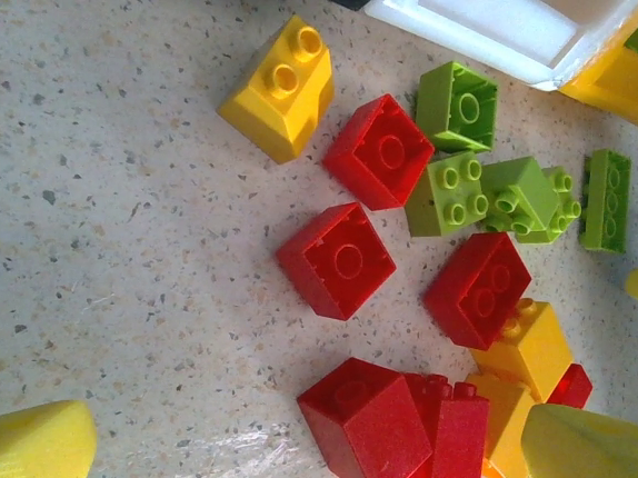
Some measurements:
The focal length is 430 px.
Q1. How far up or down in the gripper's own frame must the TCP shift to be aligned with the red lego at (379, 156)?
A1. up 3.5 centimetres

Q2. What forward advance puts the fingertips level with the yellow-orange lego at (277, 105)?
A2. 7.7 centimetres

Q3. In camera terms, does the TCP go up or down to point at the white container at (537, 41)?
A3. up

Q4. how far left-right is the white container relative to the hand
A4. right 10.0 centimetres

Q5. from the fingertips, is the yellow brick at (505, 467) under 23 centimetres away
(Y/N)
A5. Y

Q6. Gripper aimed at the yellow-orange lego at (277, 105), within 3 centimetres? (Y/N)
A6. N

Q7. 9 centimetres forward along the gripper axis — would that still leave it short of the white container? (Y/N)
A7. Y

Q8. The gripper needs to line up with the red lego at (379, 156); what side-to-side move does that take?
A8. right 2.7 centimetres

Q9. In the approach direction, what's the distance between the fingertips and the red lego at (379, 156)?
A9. 9.9 centimetres

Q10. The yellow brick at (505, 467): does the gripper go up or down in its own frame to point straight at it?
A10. down

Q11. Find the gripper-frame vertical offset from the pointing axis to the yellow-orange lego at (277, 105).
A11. up 5.6 centimetres

